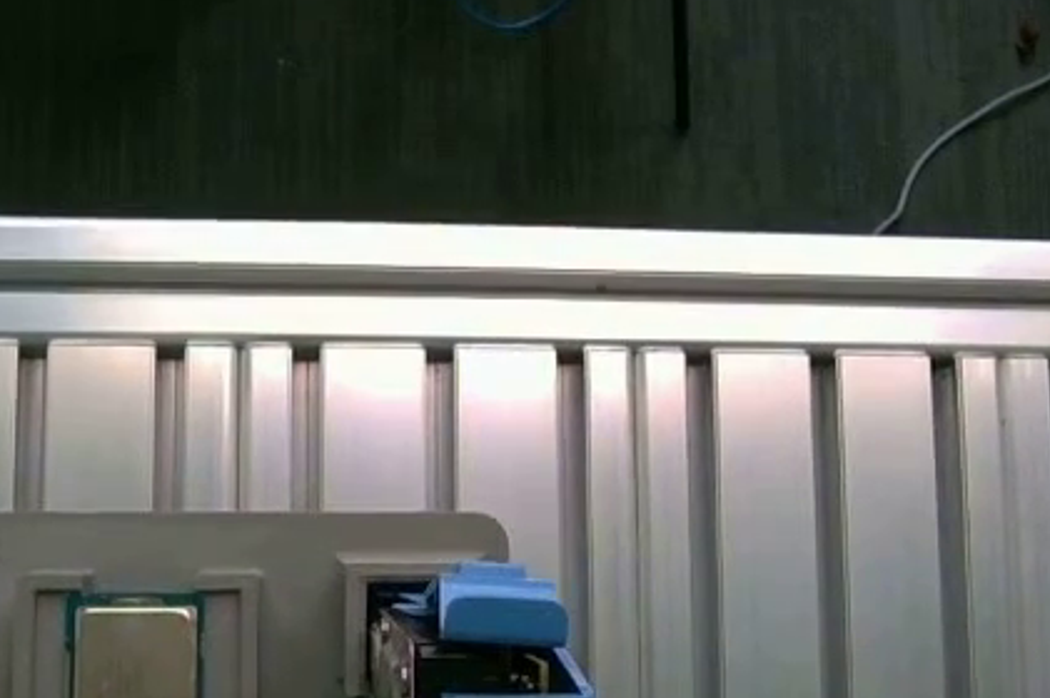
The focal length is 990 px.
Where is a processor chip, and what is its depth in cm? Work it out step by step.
Location: (135, 641)
Opposite edges: (73, 665), (200, 665)
Span in pixels = 200 - 73 = 127 px
Real span ~ 3.3 cm
Distance from the camera = focal length * real span / span in pixels = 990 * 3.3 / 127 = 25.7 cm
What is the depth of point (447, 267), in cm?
29.7
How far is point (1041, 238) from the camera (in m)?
1.213
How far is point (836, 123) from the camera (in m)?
1.200
